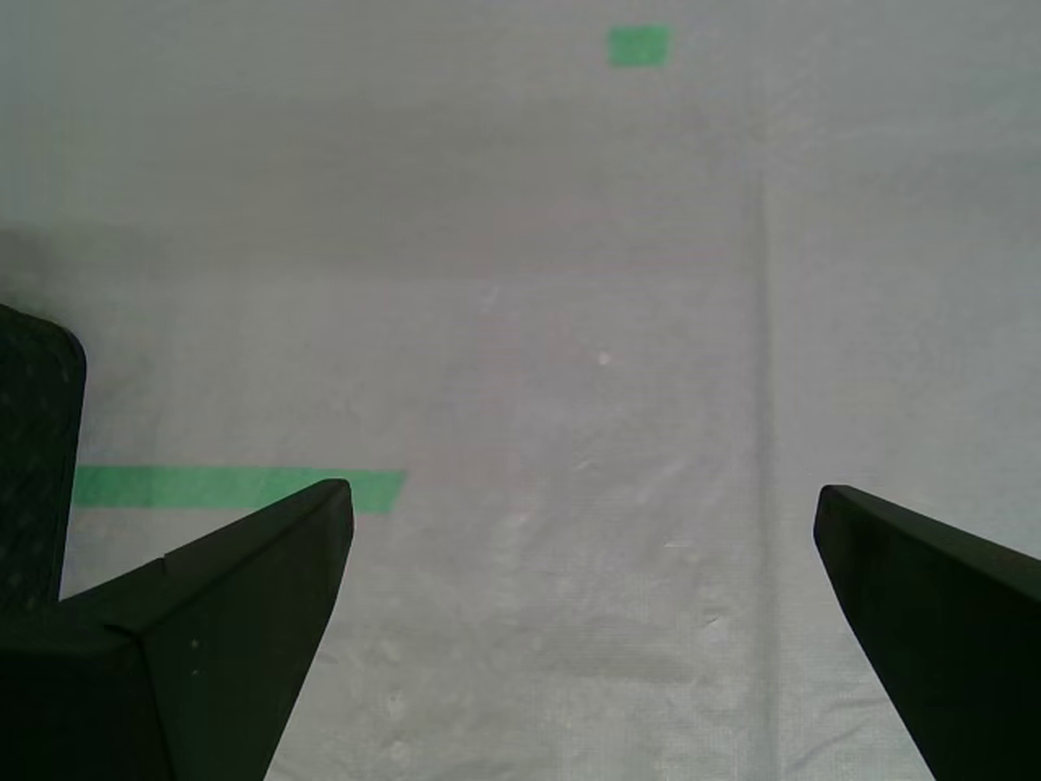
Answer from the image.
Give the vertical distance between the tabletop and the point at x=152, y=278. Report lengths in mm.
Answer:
roughly 0 millimetres
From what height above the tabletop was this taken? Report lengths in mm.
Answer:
roughly 282 millimetres
